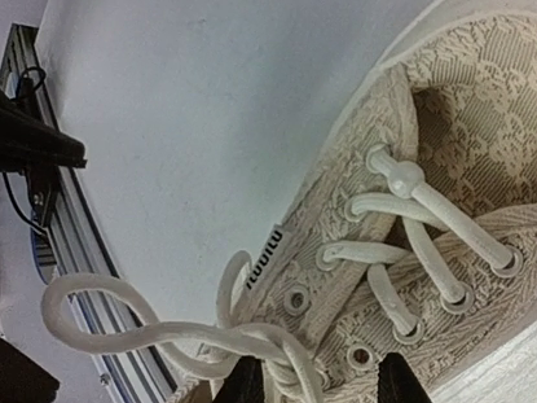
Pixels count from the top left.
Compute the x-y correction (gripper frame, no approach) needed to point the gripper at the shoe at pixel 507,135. Right by 5.0 centimetres; up by 3.7 centimetres
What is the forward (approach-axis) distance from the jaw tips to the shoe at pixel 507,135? 4.7 centimetres
